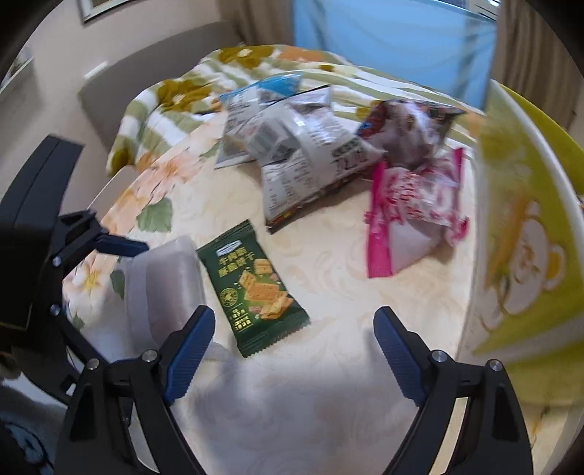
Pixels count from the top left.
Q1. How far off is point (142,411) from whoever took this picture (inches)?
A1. It's about 1.6 inches away.

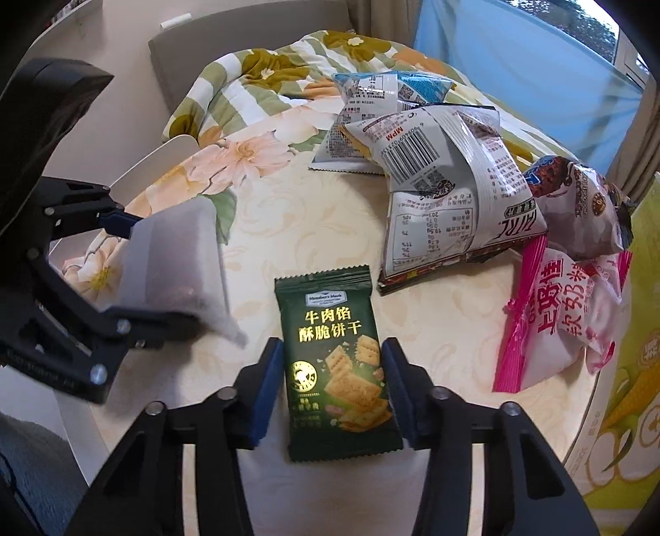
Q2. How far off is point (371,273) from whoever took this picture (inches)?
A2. It's about 5.3 inches away.

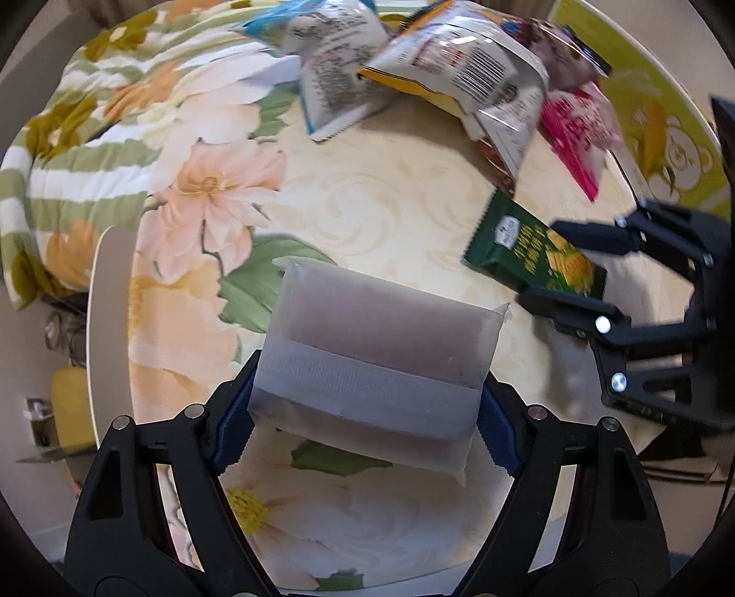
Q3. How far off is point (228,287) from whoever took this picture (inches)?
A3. It's about 4.8 inches away.

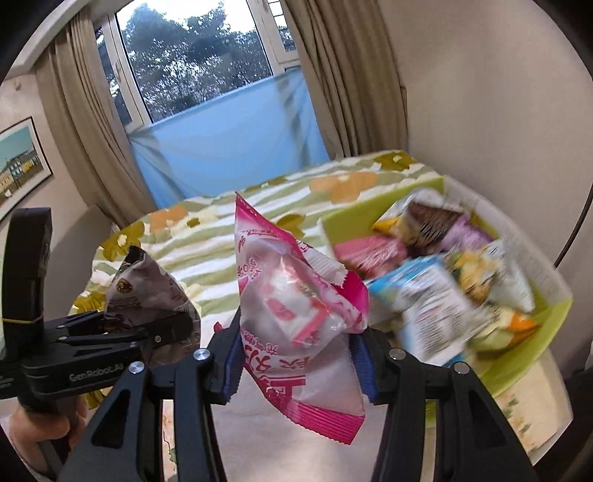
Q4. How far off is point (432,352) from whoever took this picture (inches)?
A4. It's about 5.6 inches away.

